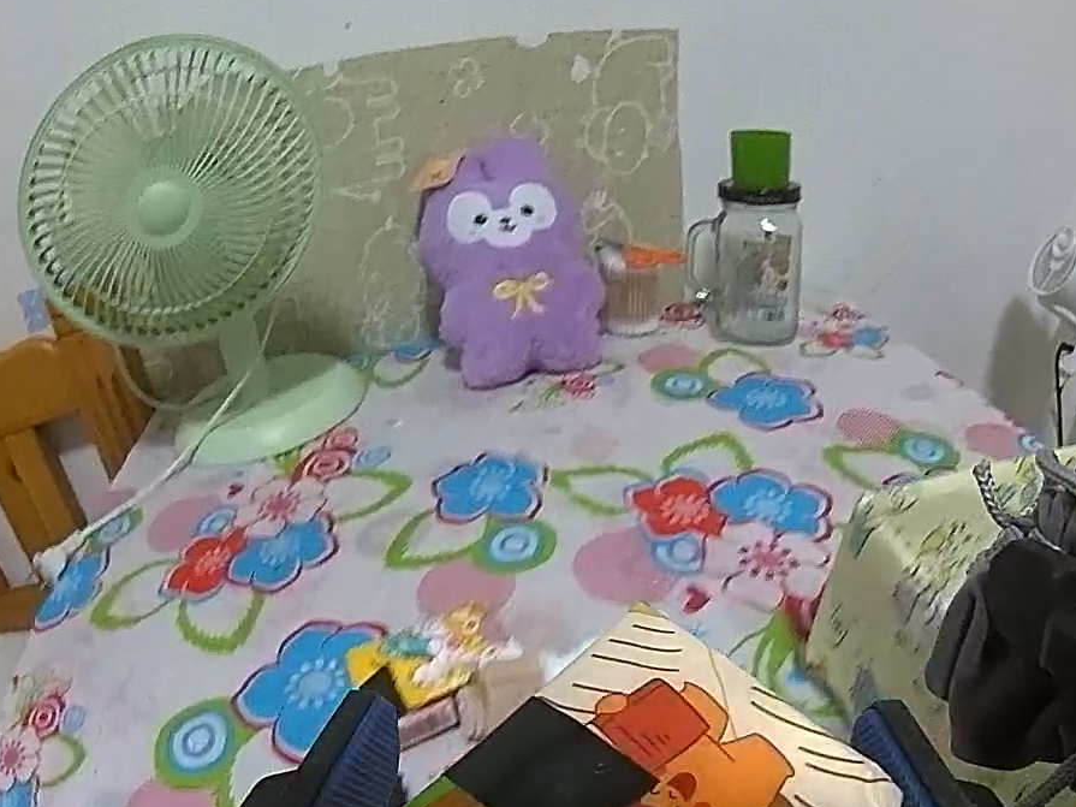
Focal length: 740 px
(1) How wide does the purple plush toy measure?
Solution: about 0.129 meters
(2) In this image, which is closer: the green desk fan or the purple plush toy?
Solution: the green desk fan
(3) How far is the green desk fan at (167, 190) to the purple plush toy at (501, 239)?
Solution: about 0.275 meters
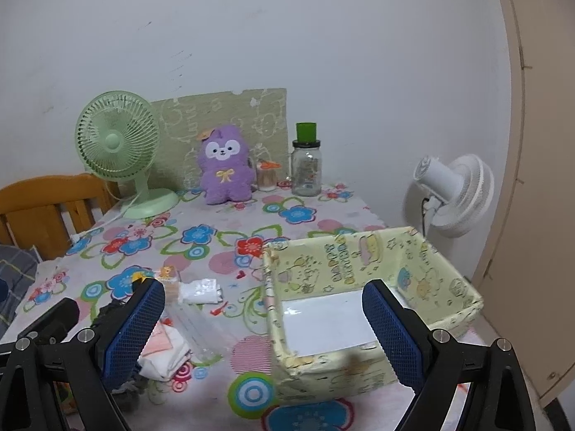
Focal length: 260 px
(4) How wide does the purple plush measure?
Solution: about 0.127 meters
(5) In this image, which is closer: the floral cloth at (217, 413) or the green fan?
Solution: the floral cloth
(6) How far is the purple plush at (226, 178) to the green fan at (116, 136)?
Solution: about 0.290 meters
